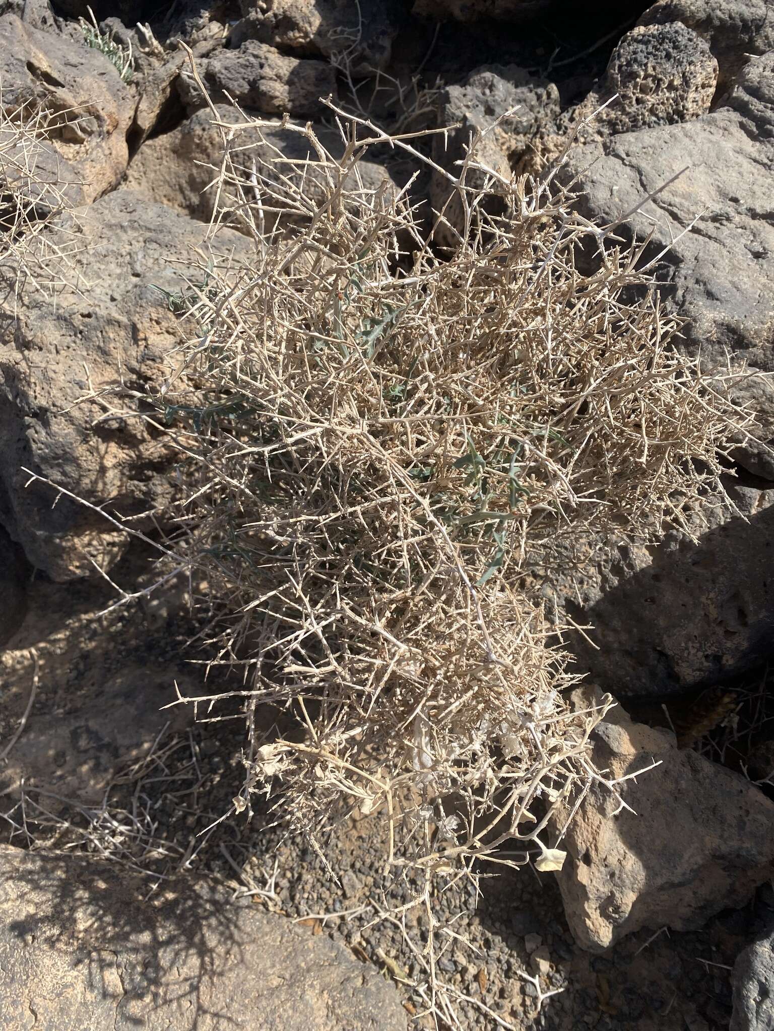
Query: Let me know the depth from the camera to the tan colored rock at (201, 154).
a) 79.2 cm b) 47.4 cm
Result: a
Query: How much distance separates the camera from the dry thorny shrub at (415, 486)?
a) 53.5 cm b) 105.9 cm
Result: a
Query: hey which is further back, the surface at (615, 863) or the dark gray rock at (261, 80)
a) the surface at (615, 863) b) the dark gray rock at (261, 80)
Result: b
